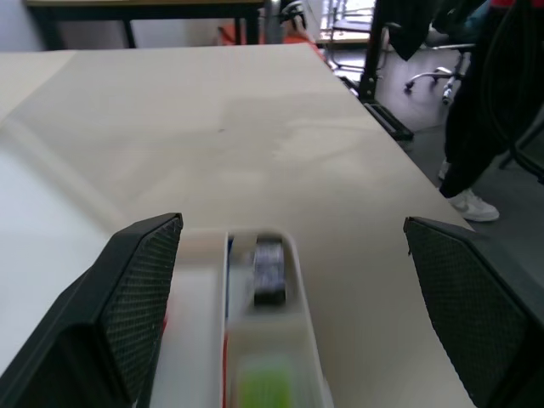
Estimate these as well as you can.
The spot at pixel (x=337, y=89) is at a depth of 39.4 centimeters.
When the spot at pixel (x=416, y=248) and the spot at pixel (x=286, y=319) are compared by camera distance, the farther is the spot at pixel (x=286, y=319).
In camera coordinates, the spot at pixel (x=250, y=250) has a depth of 18.7 centimeters.
The spot at pixel (x=246, y=20) and the spot at pixel (x=250, y=250) sit about 104.6 centimeters from each other.
From the lens, the spot at pixel (x=432, y=313) is about 8.8 centimeters away.
In this image, the depth of the spot at pixel (x=176, y=224) is roughly 10.1 centimeters.
Measured from the camera, the spot at pixel (x=246, y=20) is 103.8 centimeters away.
As the crow flies, the spot at pixel (x=432, y=313) to the spot at pixel (x=416, y=248) is 1.8 centimeters.
